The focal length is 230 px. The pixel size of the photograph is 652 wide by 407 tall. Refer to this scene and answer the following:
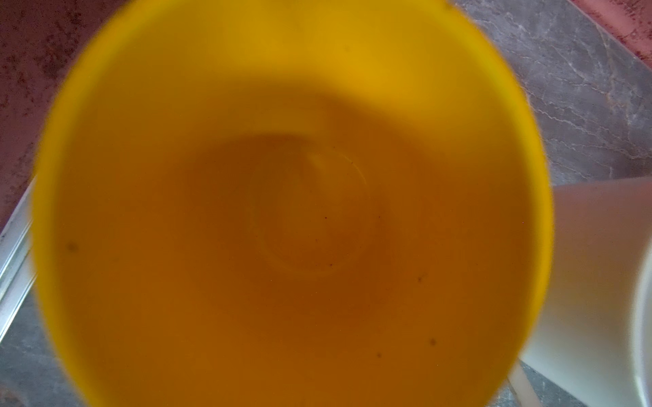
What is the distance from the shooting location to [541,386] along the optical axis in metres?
0.184

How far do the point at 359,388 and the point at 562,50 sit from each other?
0.950 ft

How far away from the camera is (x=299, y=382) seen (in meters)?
0.065

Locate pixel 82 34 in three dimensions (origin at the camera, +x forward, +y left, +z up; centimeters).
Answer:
(15.8, 16.6, 10.8)

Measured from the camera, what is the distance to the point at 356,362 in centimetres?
6.8

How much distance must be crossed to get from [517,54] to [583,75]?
0.225ft

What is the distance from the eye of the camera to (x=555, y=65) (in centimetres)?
19.3

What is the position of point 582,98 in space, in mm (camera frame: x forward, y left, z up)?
(198, -224, 83)

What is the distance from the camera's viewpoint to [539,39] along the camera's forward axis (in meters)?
0.191

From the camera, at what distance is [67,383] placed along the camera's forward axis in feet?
0.424

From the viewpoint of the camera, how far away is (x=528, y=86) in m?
0.188

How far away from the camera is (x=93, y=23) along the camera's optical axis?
16.1 cm

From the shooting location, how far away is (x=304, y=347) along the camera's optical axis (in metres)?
0.077

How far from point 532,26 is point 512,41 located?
0.081 feet

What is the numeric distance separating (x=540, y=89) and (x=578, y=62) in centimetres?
4.8

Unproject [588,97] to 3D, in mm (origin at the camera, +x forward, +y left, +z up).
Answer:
(199, -230, 85)
